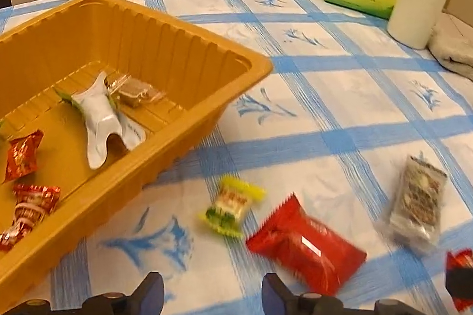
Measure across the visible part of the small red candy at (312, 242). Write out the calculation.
Real size: about 3.3 cm
Endpoints: (290, 270), (325, 226)
Apparent size = sqrt((325 - 290)^2 + (270 - 226)^2) = 56 px
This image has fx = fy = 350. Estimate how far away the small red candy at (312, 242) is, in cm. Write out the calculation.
Depth = focal length * real size / apparent size = 350 * 3.3 / 56 = 20.6 cm
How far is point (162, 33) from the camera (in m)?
0.266
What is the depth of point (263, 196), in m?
0.237
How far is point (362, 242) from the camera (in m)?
0.228
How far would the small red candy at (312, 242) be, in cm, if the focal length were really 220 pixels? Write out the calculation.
Depth = focal length * real size / apparent size = 220 * 3.3 / 56 = 13.0 cm
